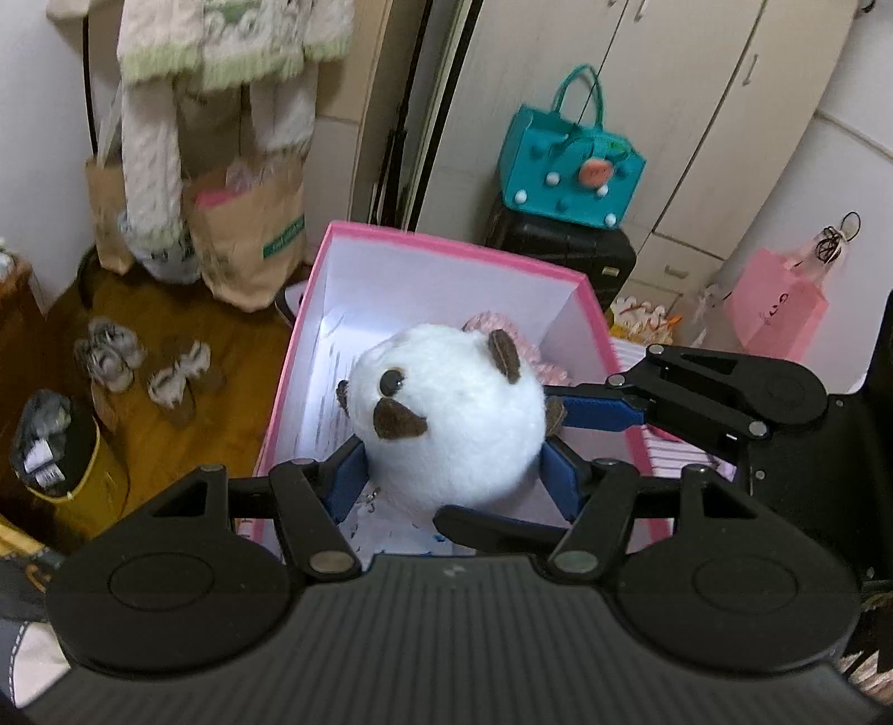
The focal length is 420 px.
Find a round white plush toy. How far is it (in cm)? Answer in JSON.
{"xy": [452, 423], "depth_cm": 12.0}
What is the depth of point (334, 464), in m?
0.111
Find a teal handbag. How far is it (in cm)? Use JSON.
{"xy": [575, 162], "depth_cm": 76.0}
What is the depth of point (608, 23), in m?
0.655
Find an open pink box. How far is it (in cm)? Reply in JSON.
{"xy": [446, 245], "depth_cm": 28.9}
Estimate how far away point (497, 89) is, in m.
0.794
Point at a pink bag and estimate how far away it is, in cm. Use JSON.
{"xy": [776, 307], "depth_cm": 83.4}
